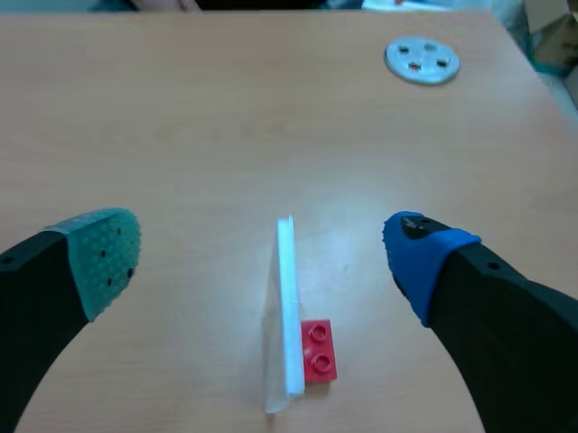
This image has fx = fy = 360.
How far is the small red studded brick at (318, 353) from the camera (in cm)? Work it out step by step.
Actual size: about 3.5 cm
Edges: (316, 319), (321, 383)
Apparent size = sqrt((321 - 316)^2 + (383 - 319)^2) = 64 px
Distance = focal length * actual size / apparent size = 360 * 3.5 / 64 = 19.7 cm
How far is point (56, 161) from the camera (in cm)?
28.6
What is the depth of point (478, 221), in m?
0.29
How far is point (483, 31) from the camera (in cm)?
44.7
